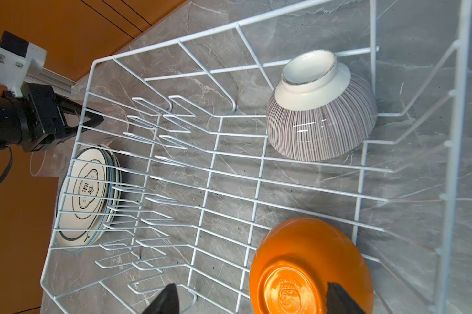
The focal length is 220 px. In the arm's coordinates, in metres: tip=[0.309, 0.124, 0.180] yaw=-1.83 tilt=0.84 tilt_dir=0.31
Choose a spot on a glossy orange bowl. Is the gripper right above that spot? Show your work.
Glossy orange bowl: at (310, 285)
Spot straight below the gripper: (304, 264)
Error right in the picture ≈ 0.003 m
Error up in the picture ≈ -0.013 m
Picture right, in the arm's axes = (cos(yaw), sin(yaw)) = (cos(-1.83), sin(-1.83)) = (-0.256, -0.967)
Picture up, in the arm's axes = (-sin(yaw), cos(yaw)) = (0.967, -0.256)
Move = error right × picture right + error up × picture up = 0.003 × (-0.256, -0.967) + (-0.013) × (0.967, -0.256) = (-0.013, 0.000) m
Target = tip + move = (0.309, 0.124) + (-0.013, 0.000) = (0.296, 0.124) m
Distance to move = √((-0.013)² + 0.000²) = 0.013 m
Lined up (within 0.02 m)? 0.013 < 0.02, so yes
